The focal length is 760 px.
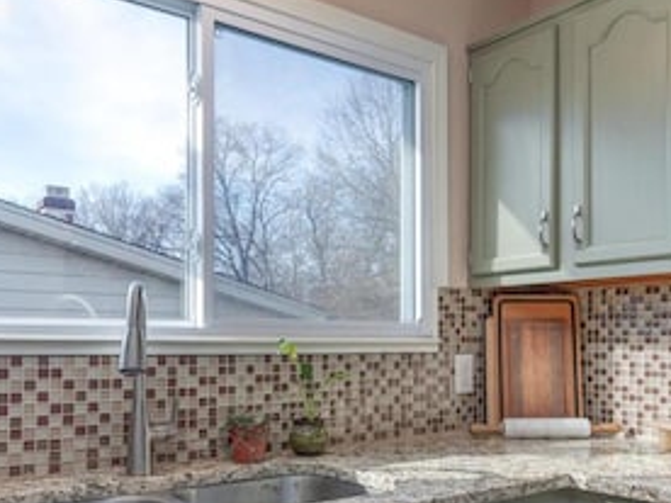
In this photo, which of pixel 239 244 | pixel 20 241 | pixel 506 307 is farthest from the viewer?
pixel 506 307

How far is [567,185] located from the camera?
2.19 meters

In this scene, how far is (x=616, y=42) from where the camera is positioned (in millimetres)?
2082

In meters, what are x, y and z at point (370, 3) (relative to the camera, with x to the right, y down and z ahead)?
(0.11, -0.74, 2.38)

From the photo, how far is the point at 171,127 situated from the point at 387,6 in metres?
0.84

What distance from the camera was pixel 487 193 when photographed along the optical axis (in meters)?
2.46

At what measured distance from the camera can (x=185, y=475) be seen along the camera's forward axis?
1680 millimetres

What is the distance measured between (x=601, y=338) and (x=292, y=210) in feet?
3.61

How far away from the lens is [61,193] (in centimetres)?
183

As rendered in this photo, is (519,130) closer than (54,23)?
No

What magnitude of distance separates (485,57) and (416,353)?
99 cm

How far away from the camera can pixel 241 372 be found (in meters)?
1.97

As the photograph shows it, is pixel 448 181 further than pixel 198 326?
Yes

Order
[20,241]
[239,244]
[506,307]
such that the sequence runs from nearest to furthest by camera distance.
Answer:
[20,241]
[239,244]
[506,307]

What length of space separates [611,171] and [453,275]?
0.62 metres

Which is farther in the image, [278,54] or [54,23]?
[278,54]

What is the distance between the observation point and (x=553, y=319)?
2.47 m

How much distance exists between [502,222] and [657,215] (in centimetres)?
55

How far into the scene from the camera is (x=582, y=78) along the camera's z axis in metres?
2.17

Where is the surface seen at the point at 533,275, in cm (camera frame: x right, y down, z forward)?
(60, 8, 226)

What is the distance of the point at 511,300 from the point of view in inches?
97.7

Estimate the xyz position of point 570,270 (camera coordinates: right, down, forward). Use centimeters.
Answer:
(68, 6, 215)

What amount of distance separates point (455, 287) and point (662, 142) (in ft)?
2.61
